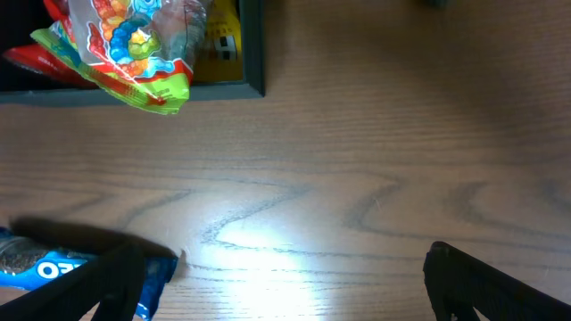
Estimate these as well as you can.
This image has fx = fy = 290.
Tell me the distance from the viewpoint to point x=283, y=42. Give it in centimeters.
Roughly 26.2 cm.

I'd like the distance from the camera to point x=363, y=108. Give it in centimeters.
Close to 26.2 cm.

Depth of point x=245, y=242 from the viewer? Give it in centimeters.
It's 28.0 cm away.

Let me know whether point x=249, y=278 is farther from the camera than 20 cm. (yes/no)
Yes

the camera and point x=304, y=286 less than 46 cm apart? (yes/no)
Yes

